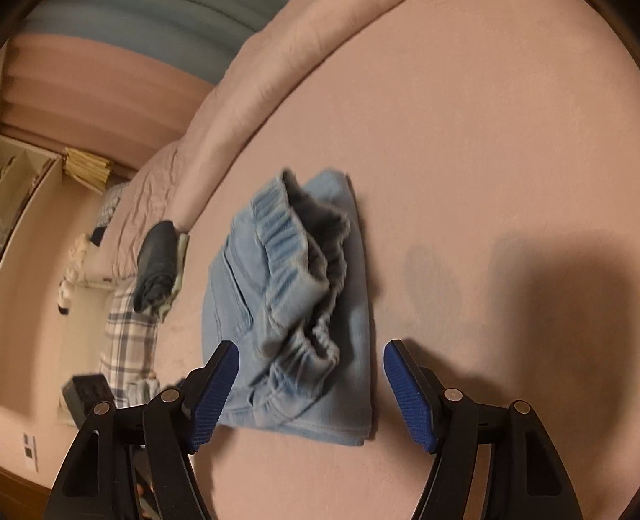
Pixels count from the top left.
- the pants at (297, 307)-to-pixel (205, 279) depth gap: 0.266 metres.
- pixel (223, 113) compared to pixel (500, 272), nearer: Pixel (500, 272).
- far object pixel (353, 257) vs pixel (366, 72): Pixel (366, 72).
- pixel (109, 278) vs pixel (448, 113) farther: Pixel (109, 278).
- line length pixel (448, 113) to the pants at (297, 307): 0.141 metres.
